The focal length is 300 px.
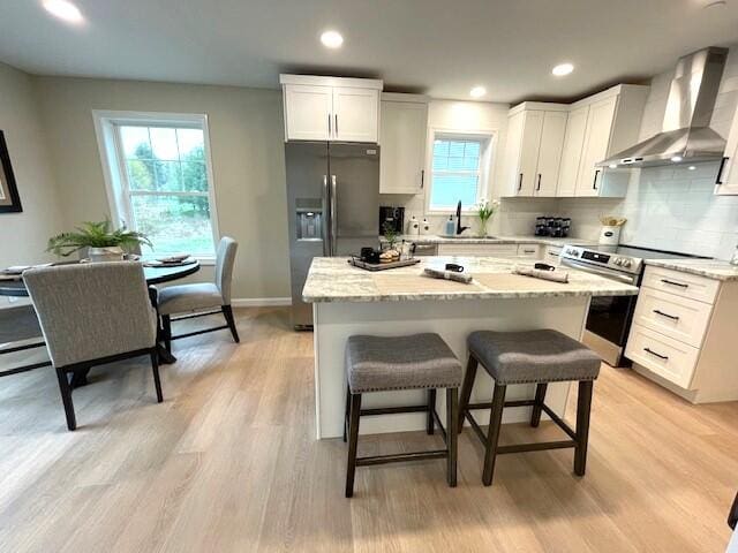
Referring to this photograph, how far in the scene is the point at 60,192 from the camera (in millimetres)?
3246

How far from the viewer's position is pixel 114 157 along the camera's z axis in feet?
10.9

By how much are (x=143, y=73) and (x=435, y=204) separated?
3314 mm

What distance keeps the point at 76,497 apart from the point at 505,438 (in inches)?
83.3

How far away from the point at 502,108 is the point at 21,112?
4.94 metres

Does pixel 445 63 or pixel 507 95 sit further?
pixel 507 95

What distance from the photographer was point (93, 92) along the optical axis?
3.08 m

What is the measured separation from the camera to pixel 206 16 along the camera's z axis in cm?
199

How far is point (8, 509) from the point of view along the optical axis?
1.29 m

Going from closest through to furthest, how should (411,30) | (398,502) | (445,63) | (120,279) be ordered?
(398,502) → (120,279) → (411,30) → (445,63)

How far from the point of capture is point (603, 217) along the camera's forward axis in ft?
10.7

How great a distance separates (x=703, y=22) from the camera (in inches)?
77.4

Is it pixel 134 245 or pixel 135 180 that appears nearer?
pixel 134 245

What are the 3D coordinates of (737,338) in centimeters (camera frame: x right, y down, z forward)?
(241, 40, 198)

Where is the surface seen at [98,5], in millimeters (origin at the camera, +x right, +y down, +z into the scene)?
(-1671, -1678, 1877)

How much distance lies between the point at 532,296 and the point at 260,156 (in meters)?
3.19

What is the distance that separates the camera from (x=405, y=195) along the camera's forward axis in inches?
145

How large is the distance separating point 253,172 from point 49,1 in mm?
1791

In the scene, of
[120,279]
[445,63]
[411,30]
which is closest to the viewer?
[120,279]

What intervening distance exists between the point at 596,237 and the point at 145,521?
4.31m

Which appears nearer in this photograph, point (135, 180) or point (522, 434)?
point (522, 434)

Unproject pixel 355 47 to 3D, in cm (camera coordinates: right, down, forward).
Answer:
(-10, -177, 235)

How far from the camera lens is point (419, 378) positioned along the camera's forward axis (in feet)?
4.10
